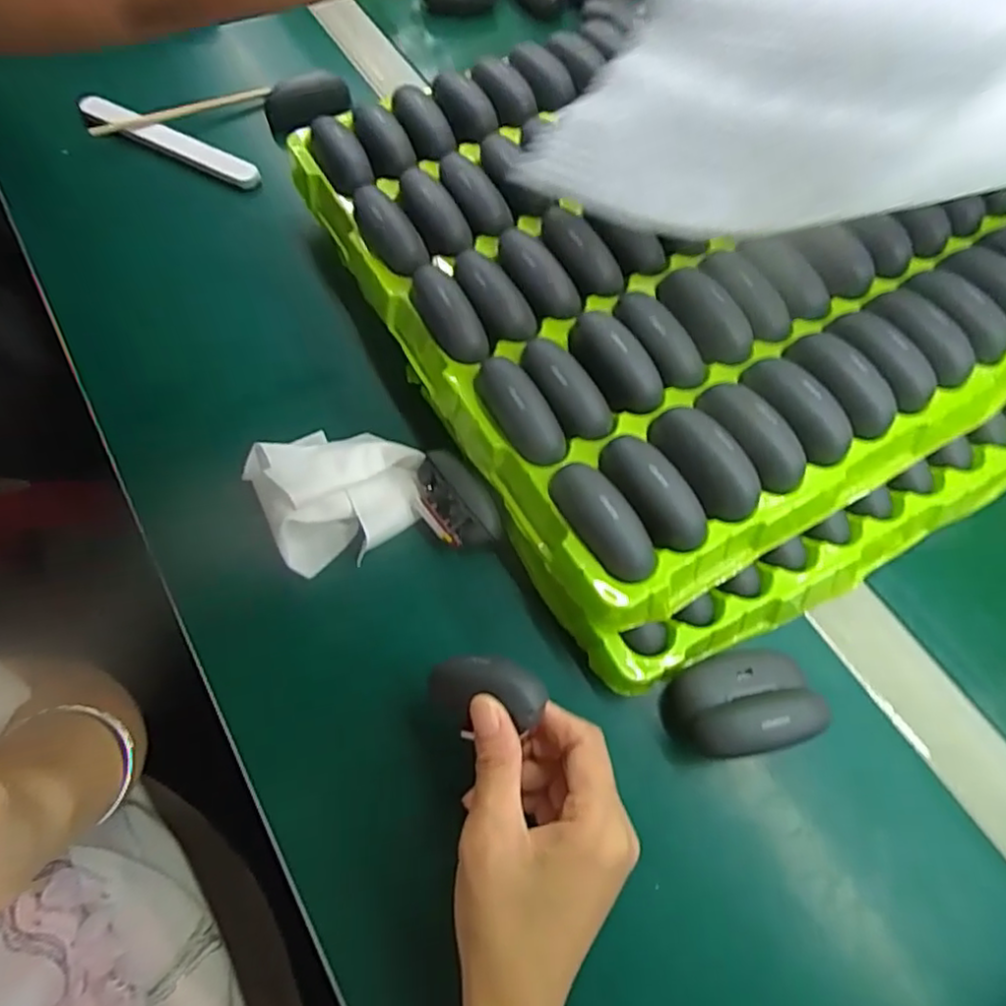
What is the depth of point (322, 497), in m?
0.37
